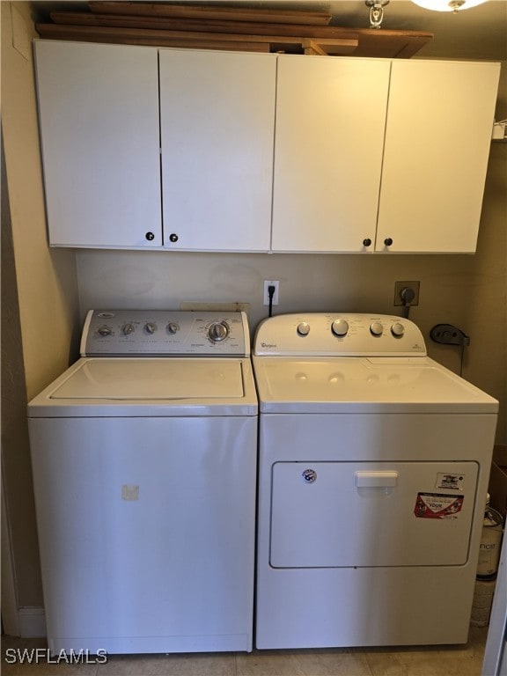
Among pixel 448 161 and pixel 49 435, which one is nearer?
pixel 49 435

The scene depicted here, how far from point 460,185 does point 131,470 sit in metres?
1.56

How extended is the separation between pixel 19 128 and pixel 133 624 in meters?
1.67

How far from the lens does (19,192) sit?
1.37 metres

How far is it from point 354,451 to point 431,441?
254 mm

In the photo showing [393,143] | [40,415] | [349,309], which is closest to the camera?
[40,415]

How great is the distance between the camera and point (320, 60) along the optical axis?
1514 mm

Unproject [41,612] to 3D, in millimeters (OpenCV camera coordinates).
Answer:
(-785, 1016, 1616)

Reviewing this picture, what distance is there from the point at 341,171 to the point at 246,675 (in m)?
1.81

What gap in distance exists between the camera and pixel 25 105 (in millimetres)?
1403

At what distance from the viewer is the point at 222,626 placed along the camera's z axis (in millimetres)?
1504

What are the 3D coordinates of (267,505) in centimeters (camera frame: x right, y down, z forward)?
(4, 55, 143)

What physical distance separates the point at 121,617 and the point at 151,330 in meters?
1.03

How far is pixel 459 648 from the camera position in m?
1.62

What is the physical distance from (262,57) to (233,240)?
626 millimetres

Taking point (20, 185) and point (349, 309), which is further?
point (349, 309)

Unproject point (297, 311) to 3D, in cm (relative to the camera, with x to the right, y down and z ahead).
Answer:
(21, -12, 201)

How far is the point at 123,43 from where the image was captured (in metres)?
1.54

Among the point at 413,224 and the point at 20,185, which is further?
the point at 413,224

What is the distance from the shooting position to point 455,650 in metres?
1.61

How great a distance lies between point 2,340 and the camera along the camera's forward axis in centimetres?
139

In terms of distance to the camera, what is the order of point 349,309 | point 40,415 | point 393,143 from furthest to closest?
point 349,309, point 393,143, point 40,415

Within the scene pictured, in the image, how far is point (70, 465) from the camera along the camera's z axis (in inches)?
53.1
